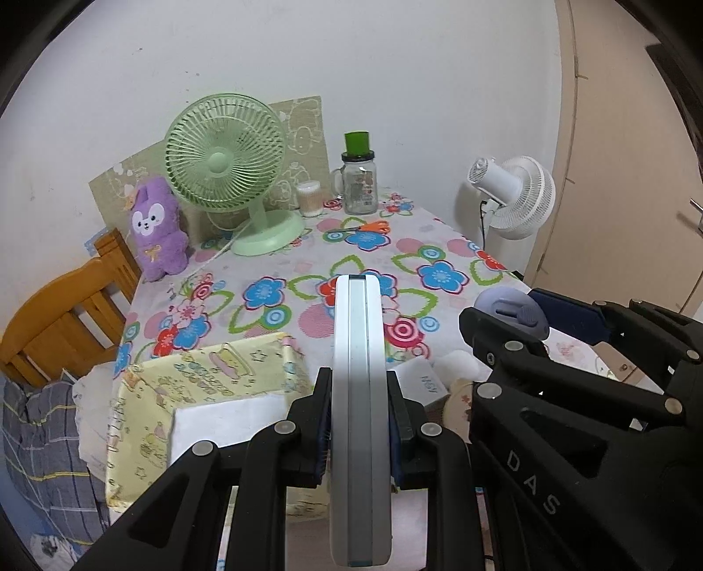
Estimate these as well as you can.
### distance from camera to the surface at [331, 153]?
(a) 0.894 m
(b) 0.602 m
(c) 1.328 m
b

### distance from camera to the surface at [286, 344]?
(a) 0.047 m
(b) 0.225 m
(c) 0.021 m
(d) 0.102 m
b

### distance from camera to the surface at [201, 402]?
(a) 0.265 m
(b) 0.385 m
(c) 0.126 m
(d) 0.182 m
a

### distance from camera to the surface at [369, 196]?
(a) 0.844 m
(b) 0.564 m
b

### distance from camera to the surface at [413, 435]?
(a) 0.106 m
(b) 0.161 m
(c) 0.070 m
c

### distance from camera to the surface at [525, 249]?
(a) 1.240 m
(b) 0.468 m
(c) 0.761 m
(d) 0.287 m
a

